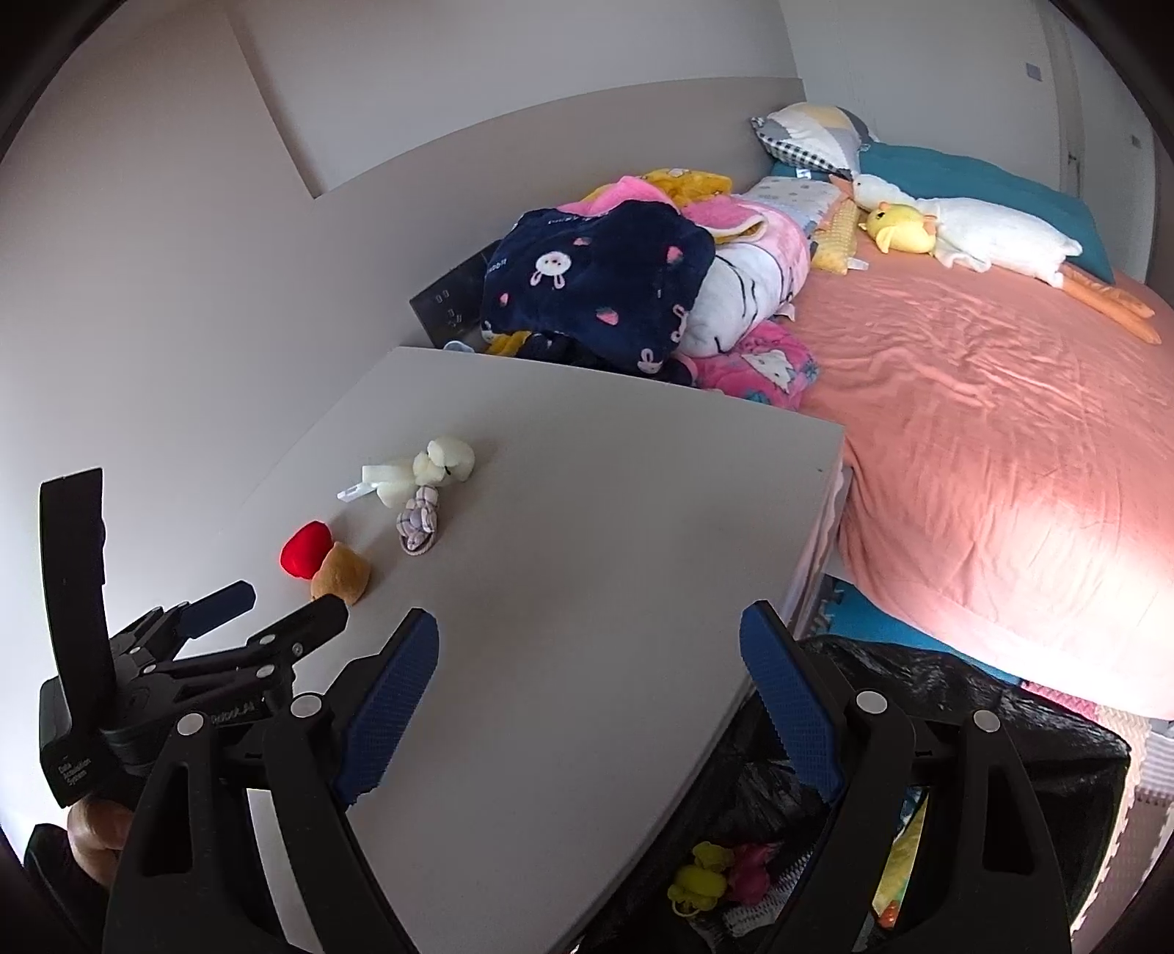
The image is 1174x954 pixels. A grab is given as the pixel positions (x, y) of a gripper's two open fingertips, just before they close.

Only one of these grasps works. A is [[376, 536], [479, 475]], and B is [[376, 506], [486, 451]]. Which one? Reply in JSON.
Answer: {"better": "B", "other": "slips"}

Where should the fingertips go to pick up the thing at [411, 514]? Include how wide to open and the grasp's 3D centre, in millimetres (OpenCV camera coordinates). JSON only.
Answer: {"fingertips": [[377, 513], [487, 462]], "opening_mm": 88, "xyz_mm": [-105, -3, 286]}

